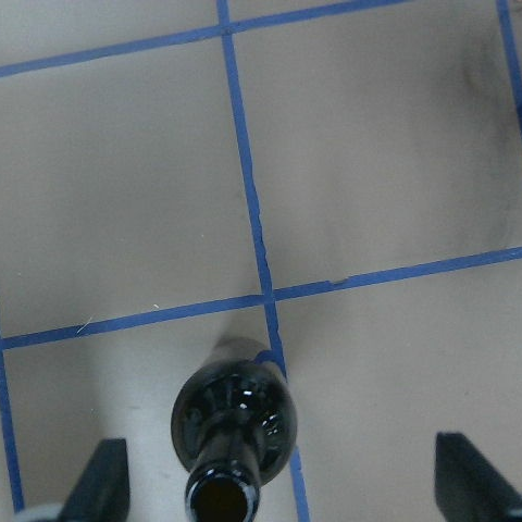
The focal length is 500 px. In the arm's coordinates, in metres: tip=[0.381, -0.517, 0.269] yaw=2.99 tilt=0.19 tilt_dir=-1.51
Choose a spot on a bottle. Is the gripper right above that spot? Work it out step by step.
Bottle: at (234, 413)
Spot straight below the gripper: (272, 387)
Offset right in the image ≈ -0.020 m
Offset up in the image ≈ -0.010 m
Image right, in the arm's axes = (cos(yaw), sin(yaw)) = (cos(2.99), sin(2.99)) = (-0.989, 0.151)
Image up, in the arm's axes = (-sin(yaw), cos(yaw)) = (-0.151, -0.989)
Move = offset right × image right + offset up × image up = -0.020 × (-0.989, 0.151) + (-0.010) × (-0.151, -0.989) = (0.021, 0.007) m
New position = tip + move = (0.381, -0.517) + (0.021, 0.007) = (0.402, -0.510) m
Length of the move = √(0.021² + 0.007²) = 0.022 m
Lined up (within 0.02 m)? 0.022 ≥ 0.02, so no
